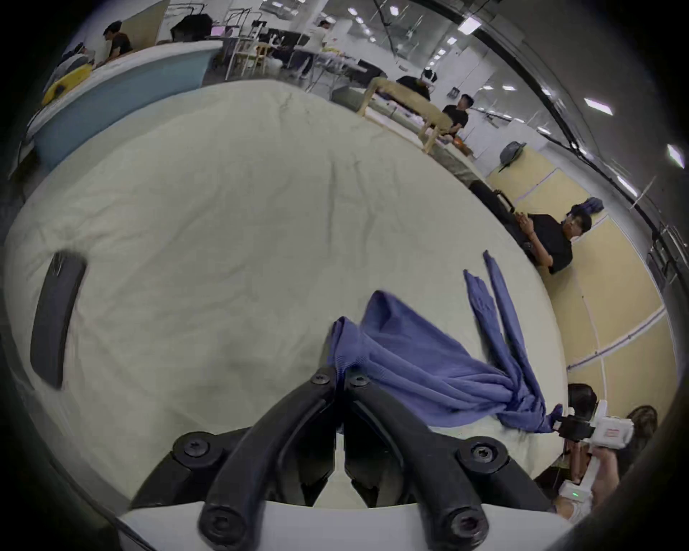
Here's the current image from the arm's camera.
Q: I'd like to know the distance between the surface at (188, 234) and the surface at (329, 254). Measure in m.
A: 0.158
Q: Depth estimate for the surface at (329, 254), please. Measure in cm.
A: 23.4
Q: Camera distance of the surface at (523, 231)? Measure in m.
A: 1.028
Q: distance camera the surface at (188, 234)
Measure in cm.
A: 16.8
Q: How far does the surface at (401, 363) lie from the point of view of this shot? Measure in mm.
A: 178
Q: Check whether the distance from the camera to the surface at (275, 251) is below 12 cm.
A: No.
